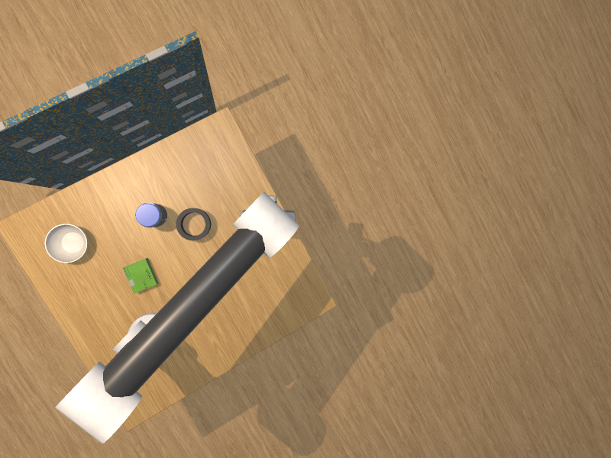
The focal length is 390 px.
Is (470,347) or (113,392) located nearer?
(113,392)

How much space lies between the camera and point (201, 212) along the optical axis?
122.7 centimetres

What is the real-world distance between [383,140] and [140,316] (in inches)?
58.28

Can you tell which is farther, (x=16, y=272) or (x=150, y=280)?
(x=16, y=272)

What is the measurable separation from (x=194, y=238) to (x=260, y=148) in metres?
0.881

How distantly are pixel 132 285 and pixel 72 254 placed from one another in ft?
0.680

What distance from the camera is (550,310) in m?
2.276

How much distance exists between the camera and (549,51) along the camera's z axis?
2.230 meters

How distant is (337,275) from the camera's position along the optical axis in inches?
81.12

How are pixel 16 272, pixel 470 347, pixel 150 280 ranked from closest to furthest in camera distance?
pixel 150 280 < pixel 16 272 < pixel 470 347

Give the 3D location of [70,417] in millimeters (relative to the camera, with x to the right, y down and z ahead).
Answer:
(-449, 362, 737)

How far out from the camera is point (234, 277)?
0.852 meters

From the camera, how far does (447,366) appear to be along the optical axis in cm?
217.9

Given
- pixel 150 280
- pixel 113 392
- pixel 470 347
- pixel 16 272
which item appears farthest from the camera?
pixel 470 347

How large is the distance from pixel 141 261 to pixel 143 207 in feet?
0.620

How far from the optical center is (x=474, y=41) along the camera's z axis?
2152mm

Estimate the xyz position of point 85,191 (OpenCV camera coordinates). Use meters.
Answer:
(-0.692, -0.117, 1.215)

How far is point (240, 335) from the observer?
1305 mm

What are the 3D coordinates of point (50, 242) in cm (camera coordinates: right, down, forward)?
(-77.7, 4.1, 117.2)

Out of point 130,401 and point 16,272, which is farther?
point 16,272

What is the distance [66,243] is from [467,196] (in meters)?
1.929

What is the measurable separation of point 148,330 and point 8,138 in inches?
31.04

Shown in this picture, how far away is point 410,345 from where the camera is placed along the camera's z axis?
7.016 feet
